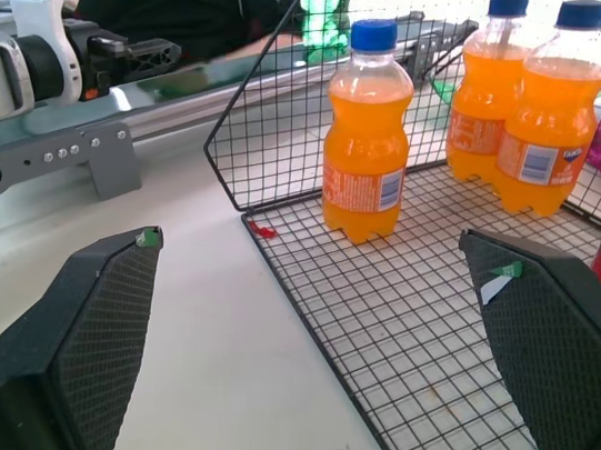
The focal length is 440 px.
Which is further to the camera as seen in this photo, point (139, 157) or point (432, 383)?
point (139, 157)

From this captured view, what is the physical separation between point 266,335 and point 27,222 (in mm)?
256

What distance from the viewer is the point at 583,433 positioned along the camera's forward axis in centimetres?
6.6

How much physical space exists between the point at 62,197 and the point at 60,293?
400 millimetres

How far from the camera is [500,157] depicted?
1.221 ft

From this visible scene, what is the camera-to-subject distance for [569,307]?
0.225ft

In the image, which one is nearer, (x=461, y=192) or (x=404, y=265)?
(x=404, y=265)

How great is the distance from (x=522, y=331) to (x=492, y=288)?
1.2 centimetres

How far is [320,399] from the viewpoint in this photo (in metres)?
0.24

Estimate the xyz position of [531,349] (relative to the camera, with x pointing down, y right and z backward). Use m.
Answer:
(0.021, 0.039, -0.077)

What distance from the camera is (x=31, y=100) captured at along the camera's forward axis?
0.32 metres

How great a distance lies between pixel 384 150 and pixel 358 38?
0.08 metres

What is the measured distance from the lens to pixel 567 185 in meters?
0.36

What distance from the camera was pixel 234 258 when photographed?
338 millimetres

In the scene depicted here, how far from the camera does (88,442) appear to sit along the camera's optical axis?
0.06 meters

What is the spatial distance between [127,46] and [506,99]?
0.33 meters

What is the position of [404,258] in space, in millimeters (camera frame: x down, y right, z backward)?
(25, 78, -338)

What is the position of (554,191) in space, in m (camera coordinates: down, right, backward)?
(-0.027, 0.204, -0.363)

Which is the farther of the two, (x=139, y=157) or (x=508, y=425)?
(x=139, y=157)

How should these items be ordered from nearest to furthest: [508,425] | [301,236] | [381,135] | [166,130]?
[508,425] < [381,135] < [301,236] < [166,130]

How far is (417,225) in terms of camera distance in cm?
37.1

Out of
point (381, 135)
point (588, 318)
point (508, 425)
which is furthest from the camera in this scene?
point (381, 135)

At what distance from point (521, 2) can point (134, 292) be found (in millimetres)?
393
